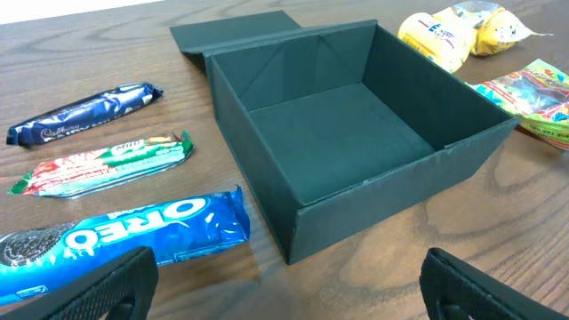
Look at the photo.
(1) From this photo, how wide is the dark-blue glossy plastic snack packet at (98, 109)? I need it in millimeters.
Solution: 28 millimeters.
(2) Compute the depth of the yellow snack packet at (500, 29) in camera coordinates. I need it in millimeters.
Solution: 408 millimeters.
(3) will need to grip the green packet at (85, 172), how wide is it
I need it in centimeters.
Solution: 3.4 centimeters.
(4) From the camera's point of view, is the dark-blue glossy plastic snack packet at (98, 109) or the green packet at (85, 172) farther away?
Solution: The dark-blue glossy plastic snack packet.
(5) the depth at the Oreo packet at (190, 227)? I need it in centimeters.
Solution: 19.7 centimeters.
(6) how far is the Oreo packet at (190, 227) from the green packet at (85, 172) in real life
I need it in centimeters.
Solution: 11.4 centimeters.
